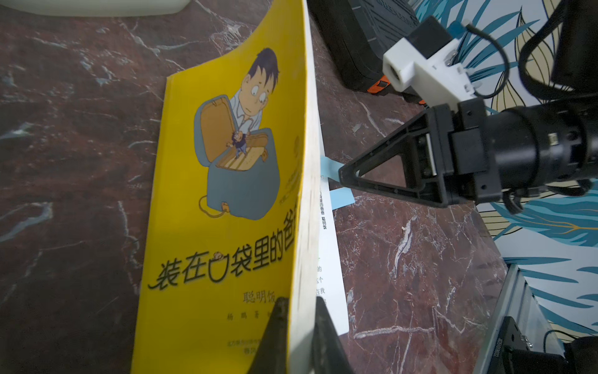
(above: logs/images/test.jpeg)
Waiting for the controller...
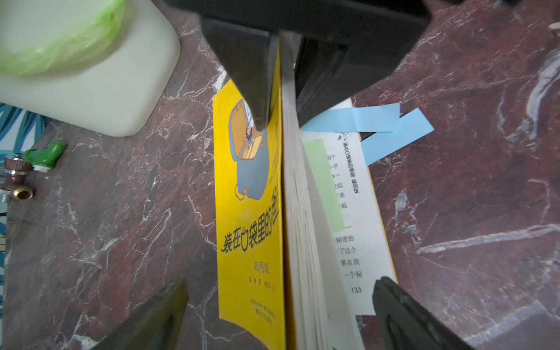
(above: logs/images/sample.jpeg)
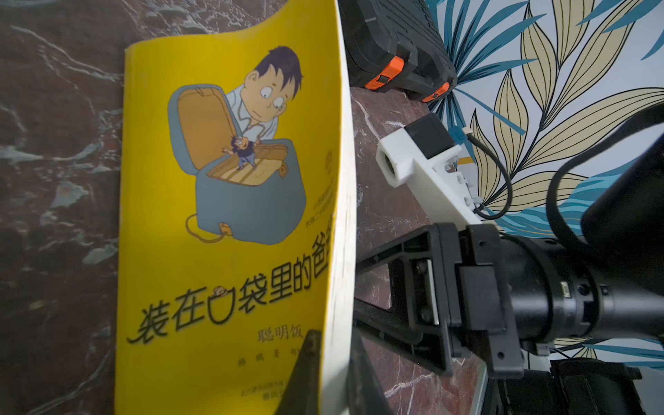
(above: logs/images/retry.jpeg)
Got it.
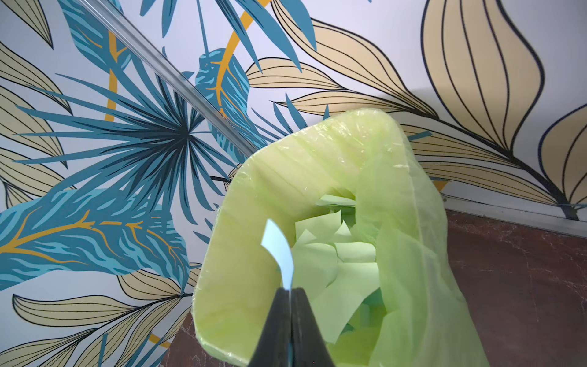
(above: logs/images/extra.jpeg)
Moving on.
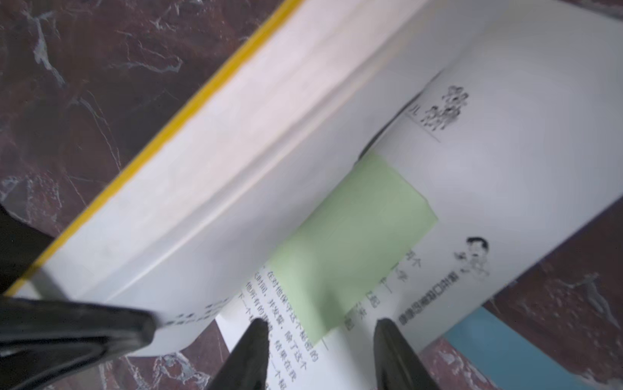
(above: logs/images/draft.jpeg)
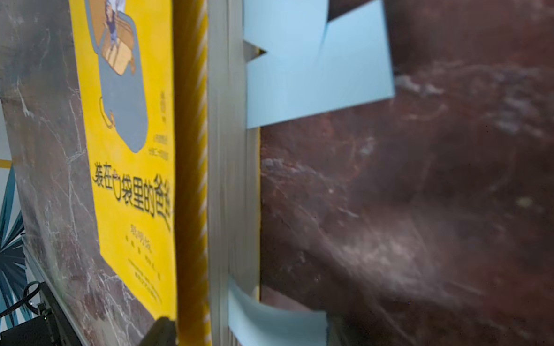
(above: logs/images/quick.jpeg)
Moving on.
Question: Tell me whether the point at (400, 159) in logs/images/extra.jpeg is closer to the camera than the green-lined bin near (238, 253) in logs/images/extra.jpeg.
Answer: Yes.

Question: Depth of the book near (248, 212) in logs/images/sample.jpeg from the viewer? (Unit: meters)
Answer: 0.158 m.

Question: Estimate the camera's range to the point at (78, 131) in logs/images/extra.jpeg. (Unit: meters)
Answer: 0.427 m.

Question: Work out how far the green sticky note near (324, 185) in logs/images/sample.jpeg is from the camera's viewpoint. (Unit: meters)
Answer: 0.169 m.

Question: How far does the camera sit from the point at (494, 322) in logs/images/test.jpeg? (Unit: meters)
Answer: 0.367 m.

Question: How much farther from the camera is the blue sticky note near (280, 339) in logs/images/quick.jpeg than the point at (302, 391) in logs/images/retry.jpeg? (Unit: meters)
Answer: 0.033 m.

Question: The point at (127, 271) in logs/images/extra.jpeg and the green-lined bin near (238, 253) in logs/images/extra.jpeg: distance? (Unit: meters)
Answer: 0.460 m.

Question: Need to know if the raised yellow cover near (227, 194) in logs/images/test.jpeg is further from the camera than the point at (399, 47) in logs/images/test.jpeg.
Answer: No.

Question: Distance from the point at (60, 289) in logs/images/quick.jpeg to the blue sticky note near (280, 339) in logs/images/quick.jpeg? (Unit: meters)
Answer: 0.457 m.

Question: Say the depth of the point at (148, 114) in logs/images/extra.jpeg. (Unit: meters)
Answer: 0.505 m.

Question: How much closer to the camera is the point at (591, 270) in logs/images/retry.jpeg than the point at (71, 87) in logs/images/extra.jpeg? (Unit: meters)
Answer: 0.283 m.

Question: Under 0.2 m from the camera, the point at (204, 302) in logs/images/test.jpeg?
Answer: Yes.

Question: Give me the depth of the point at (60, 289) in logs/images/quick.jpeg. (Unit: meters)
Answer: 0.423 m.

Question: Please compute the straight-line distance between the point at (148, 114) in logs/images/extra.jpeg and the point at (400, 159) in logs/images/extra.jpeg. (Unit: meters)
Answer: 0.571 m.

